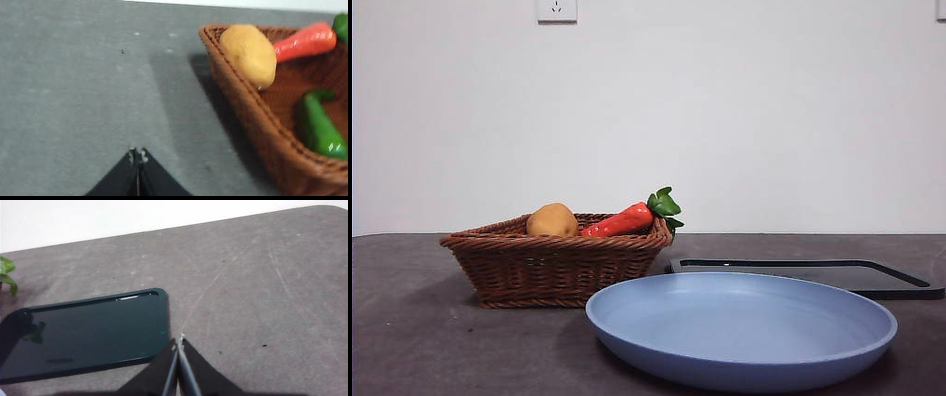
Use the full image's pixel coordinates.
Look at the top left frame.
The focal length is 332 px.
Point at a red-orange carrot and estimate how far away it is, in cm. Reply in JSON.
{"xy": [303, 42], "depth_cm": 43.8}
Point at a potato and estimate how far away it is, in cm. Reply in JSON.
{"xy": [250, 54], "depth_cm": 38.0}
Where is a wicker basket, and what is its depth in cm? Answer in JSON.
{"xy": [279, 151], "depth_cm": 24.8}
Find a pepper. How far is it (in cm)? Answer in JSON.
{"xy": [320, 126], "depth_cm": 31.1}
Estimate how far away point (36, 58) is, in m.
0.458
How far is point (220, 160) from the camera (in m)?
0.317
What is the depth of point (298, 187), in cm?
26.2
